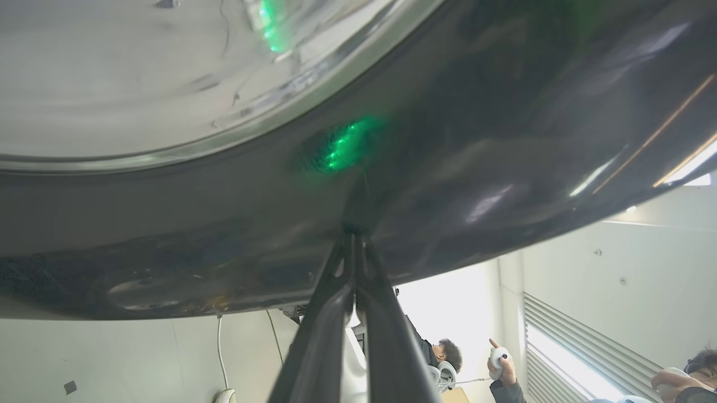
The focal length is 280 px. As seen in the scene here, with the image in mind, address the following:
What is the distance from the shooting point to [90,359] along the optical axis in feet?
1.586

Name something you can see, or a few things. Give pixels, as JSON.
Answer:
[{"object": "slatted window", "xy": [588, 358]}]
